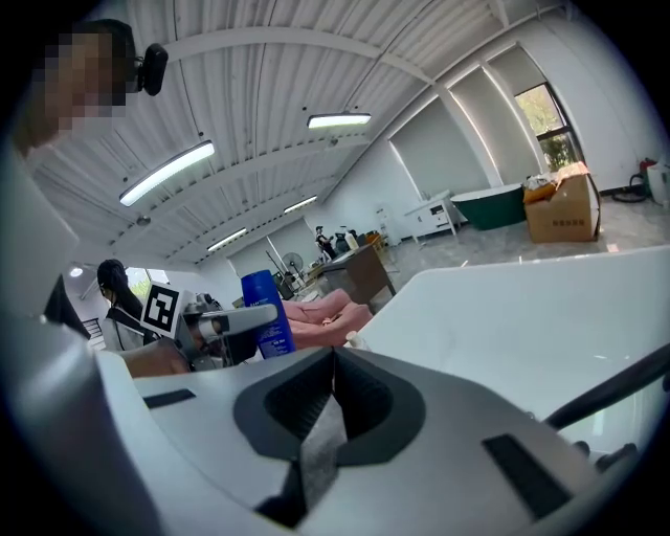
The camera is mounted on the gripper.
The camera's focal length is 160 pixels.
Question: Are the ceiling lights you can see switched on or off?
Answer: Switched on.

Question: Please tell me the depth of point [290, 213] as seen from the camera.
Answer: 16.7 feet.

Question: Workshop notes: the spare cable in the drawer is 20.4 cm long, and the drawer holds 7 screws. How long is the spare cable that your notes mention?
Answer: The spare cable is 20.4 cm long.

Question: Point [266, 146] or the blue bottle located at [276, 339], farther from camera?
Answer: Point [266, 146].

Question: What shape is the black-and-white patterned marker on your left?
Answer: Square.

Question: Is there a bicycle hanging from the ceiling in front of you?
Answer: No, there isn't.

